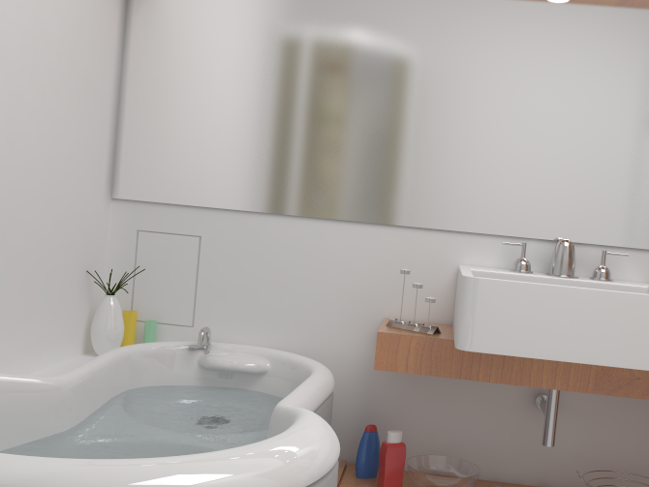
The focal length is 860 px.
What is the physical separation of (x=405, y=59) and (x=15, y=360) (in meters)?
1.61

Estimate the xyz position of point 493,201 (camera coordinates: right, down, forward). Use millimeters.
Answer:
(593, -146, 2987)

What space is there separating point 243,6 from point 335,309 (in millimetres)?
1130

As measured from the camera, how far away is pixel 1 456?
137cm

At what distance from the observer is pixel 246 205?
3.11 meters

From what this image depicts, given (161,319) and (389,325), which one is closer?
(389,325)

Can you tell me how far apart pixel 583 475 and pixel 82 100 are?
207 centimetres

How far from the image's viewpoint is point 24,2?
2.42 meters

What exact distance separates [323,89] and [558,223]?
952mm

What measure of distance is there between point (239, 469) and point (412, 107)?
1842 mm

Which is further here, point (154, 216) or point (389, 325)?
point (154, 216)

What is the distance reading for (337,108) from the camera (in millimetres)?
3051

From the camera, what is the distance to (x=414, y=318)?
9.28 feet

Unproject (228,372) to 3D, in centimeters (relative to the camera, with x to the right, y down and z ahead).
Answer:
(-34, 45, 301)

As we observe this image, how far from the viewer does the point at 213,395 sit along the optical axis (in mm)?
2851

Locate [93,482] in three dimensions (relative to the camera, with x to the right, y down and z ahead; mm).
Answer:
(-353, 366, 1330)

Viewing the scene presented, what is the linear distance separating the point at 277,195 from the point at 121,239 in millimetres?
602

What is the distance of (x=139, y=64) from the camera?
3.14m

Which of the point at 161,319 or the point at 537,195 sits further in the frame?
the point at 161,319

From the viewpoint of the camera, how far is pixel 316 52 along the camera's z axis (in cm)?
305

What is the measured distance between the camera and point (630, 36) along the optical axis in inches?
114
